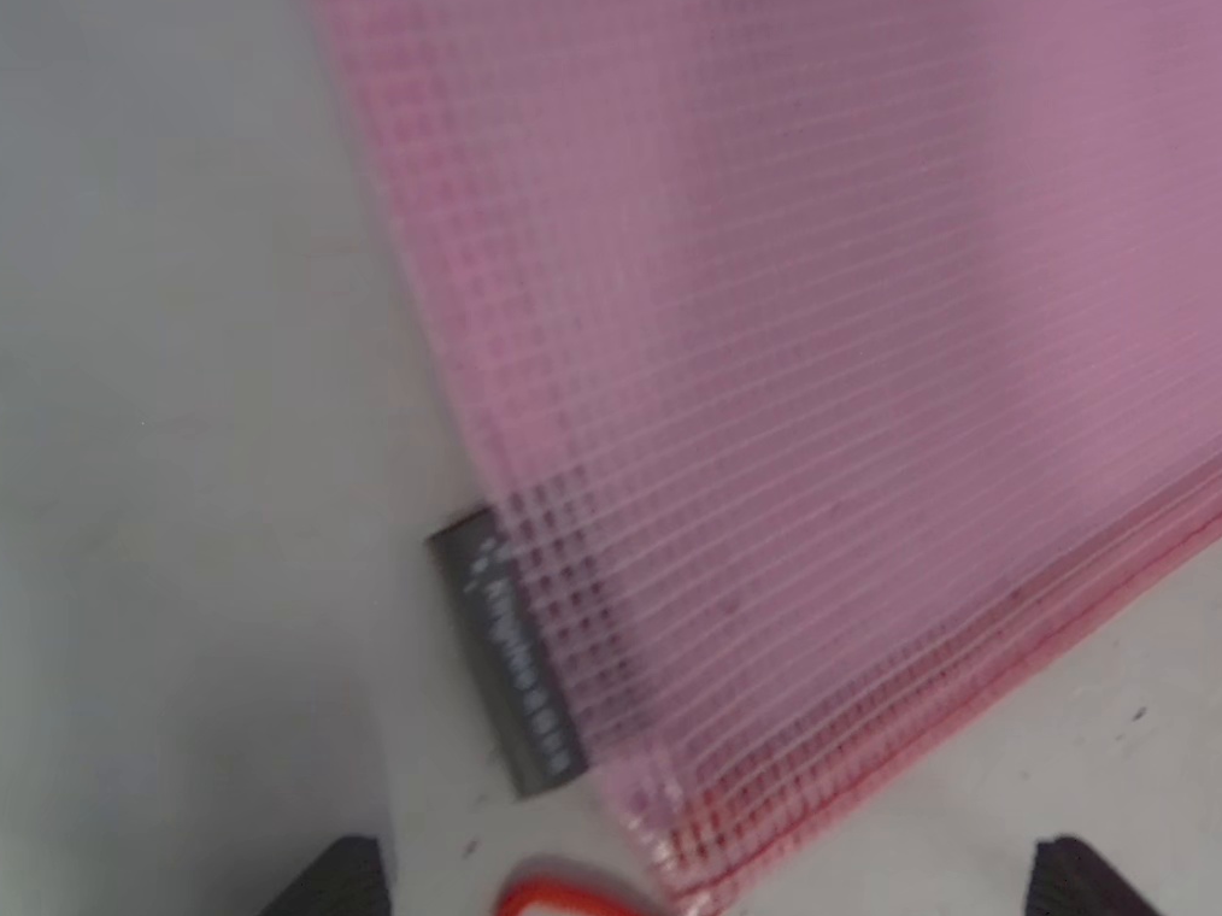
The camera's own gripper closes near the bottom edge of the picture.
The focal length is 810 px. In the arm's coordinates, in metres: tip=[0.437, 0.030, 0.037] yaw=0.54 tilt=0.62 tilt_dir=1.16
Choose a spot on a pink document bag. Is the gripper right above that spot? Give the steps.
Pink document bag: pixel (957, 215)
Going straight down, the gripper lands at: (662, 813)
Gap right in the picture ≈ 0.049 m
Gap up in the picture ≈ 0.077 m
Picture right, in the arm's axes = (cos(yaw), sin(yaw)) = (cos(0.54), sin(0.54)) = (0.858, 0.514)
Picture up, in the arm's axes = (-sin(yaw), cos(yaw)) = (-0.514, 0.858)
Move = gap right × picture right + gap up × picture up = 0.049 × (0.858, 0.514) + 0.077 × (-0.514, 0.858) = (0.002, 0.091) m
Target = tip + move = (0.437, 0.030) + (0.002, 0.091) = (0.439, 0.121) m
Length of the move = √(0.002² + 0.091²) = 0.091 m
Lined up (within 0.02 m)? 0.091 ≥ 0.02, so no
